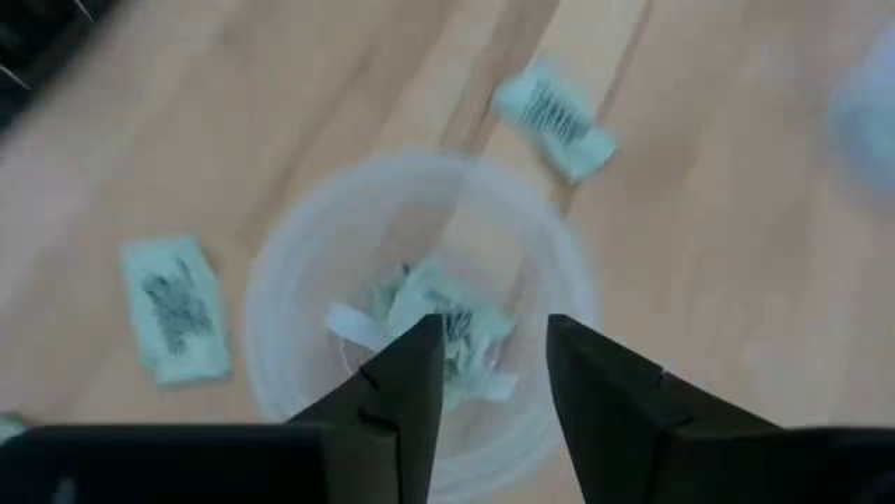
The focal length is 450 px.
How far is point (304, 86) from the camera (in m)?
0.212
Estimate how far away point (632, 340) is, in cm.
19.4
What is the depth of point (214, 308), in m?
0.180
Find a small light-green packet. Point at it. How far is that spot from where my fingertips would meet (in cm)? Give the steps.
Where the fingertips would meet: pixel (494, 332), depth: about 10.9 cm
Small light-green packet: pixel (536, 98), depth: about 21.7 cm
Ahead = object depth - fingertip depth = 21.7 - 10.9 = 10.8 cm
Right of the fingertips: about 3.1 cm
Down from the fingertips: about -9.4 cm
Straight-line distance = sqrt(ahead^2 + right^2 + down^2) = sqrt(10.8^2 + 3.1^2 + (-9.4)^2) = 14.6 cm
